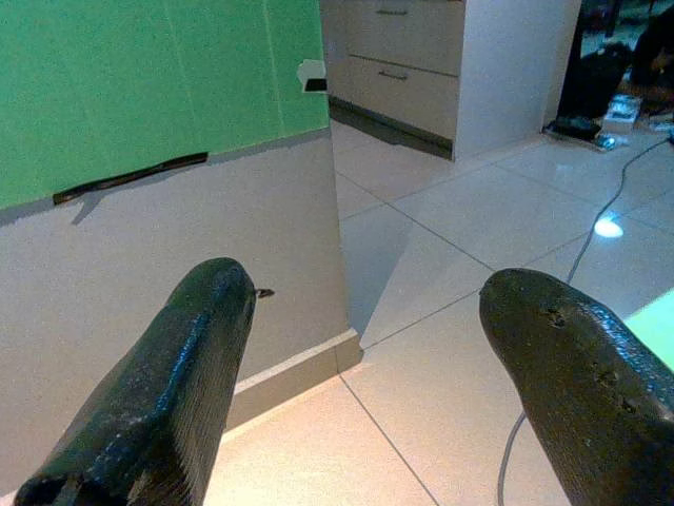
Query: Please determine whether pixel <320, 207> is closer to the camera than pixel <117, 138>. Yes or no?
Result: No
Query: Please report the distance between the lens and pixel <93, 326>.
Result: 65.4 centimeters
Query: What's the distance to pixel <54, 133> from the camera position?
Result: 50.5 centimeters
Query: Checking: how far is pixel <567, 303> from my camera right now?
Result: 7.7 centimeters
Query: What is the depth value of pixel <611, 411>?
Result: 6.2 centimeters
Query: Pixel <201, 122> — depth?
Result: 58.1 centimeters
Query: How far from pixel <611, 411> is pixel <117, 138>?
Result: 59.8 centimeters
